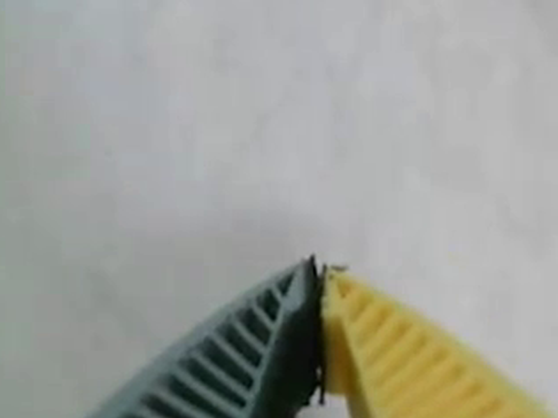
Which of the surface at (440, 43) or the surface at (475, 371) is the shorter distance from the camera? surface at (475, 371)
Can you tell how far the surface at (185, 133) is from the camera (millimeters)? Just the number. 152
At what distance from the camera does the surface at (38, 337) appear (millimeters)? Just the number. 156
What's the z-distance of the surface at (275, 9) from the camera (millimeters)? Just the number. 152
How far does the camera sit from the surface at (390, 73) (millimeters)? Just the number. 145
